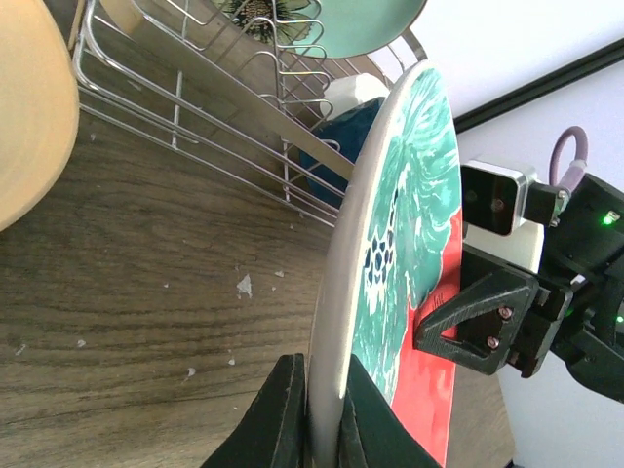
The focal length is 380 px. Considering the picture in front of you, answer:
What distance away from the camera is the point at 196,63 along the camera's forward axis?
6.63 inches

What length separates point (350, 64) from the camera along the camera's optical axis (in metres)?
0.602

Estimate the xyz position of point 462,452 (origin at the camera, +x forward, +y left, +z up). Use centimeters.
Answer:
(50.5, -19.6, -28.8)

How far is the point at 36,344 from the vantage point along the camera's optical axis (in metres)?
0.183

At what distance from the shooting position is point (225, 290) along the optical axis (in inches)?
11.08

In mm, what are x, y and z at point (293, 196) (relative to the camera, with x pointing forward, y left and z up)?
(383, 22, 41)

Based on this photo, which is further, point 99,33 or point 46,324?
point 99,33

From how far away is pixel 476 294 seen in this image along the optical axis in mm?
214

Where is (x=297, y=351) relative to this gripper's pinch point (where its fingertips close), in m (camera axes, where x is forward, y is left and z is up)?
(0.227, 0.016, -0.061)

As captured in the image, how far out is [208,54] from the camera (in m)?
0.346

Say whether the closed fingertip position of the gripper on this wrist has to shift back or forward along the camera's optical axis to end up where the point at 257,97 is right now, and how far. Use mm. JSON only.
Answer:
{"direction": "forward", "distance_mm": 94}

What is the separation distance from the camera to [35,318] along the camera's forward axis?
185 mm

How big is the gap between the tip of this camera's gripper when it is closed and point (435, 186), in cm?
13.4

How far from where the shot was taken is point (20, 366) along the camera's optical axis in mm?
175

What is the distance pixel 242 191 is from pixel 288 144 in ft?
0.333

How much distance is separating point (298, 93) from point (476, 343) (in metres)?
0.344

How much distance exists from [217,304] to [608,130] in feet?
2.678

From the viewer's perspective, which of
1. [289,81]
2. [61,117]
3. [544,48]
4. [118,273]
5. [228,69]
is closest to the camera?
[61,117]

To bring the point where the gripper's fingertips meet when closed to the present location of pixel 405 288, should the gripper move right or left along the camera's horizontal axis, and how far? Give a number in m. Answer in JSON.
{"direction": "right", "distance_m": 0.043}

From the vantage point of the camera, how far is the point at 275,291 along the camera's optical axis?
0.323 meters

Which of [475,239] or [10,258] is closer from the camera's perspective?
[10,258]

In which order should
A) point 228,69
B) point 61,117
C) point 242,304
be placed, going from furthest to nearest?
1. point 228,69
2. point 242,304
3. point 61,117

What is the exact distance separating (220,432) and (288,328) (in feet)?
0.325

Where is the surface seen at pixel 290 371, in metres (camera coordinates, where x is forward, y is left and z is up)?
(0.079, 0.005, -0.028)

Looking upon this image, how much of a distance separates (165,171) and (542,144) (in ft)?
2.609

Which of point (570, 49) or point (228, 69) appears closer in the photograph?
point (228, 69)

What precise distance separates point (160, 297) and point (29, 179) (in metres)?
0.102
